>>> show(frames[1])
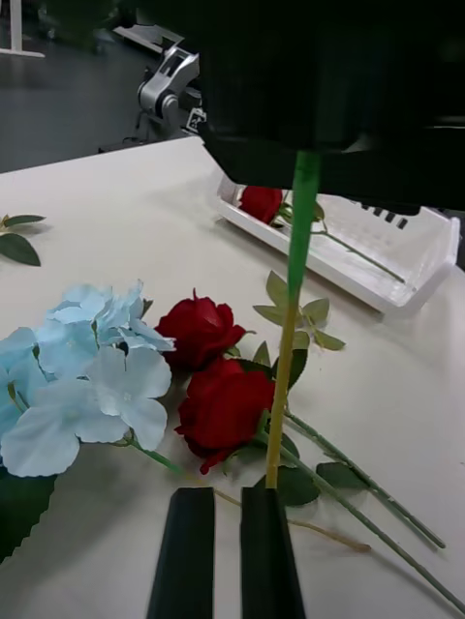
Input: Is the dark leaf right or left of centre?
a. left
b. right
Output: a. left
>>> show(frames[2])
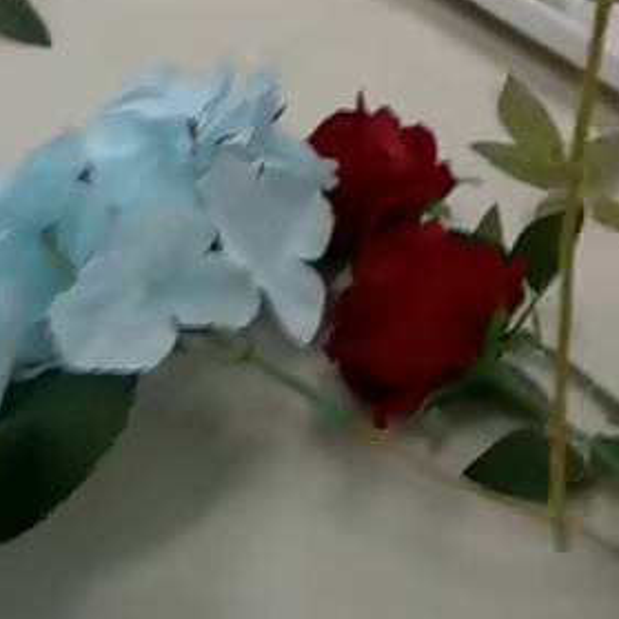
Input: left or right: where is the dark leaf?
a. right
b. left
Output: b. left
